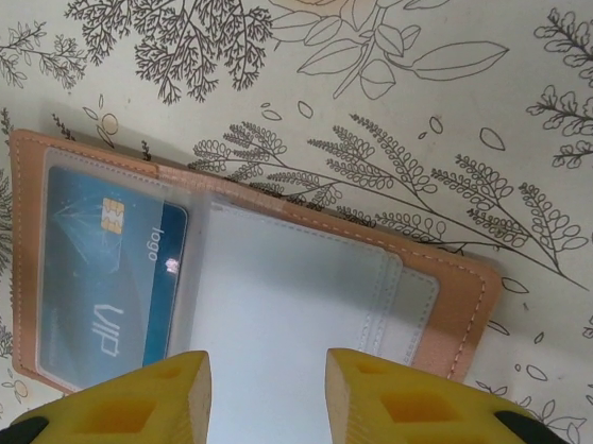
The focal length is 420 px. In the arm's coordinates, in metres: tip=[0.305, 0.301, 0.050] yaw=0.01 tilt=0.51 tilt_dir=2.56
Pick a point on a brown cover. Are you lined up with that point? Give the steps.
Brown cover: pixel (469, 284)
Going straight down, the gripper lands at: (316, 313)
Offset right in the image ≈ 0.041 m
Offset up in the image ≈ 0.014 m
Image right, in the arm's axes = (cos(yaw), sin(yaw)) = (cos(0.01), sin(0.01)) = (1.000, 0.010)
Image up, in the arm's axes = (-sin(yaw), cos(yaw)) = (-0.010, 1.000)
Move = offset right × image right + offset up × image up = 0.041 × (1.000, 0.010) + 0.014 × (-0.010, 1.000) = (0.041, 0.014) m
Goal = tip + move = (0.305, 0.301) + (0.041, 0.014) = (0.346, 0.315) m
Distance to move = √(0.041² + 0.014²) = 0.043 m
Lined up (within 0.02 m)? 0.043 ≥ 0.02, so no
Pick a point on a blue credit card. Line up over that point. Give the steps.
Blue credit card: pixel (115, 238)
Going straight down, the gripper lands at: (316, 313)
Offset right in the image ≈ -0.067 m
Offset up in the image ≈ 0.020 m
Image right, in the arm's axes = (cos(yaw), sin(yaw)) = (cos(0.01), sin(0.01)) = (1.000, 0.010)
Image up, in the arm's axes = (-sin(yaw), cos(yaw)) = (-0.010, 1.000)
Move = offset right × image right + offset up × image up = -0.067 × (1.000, 0.010) + 0.020 × (-0.010, 1.000) = (-0.067, 0.019) m
Goal = tip + move = (0.305, 0.301) + (-0.067, 0.019) = (0.238, 0.320) m
Distance to move = √((-0.067)² + 0.019²) = 0.070 m
Lined up to begin with (within 0.02 m)? 0.070 ≥ 0.02, so no
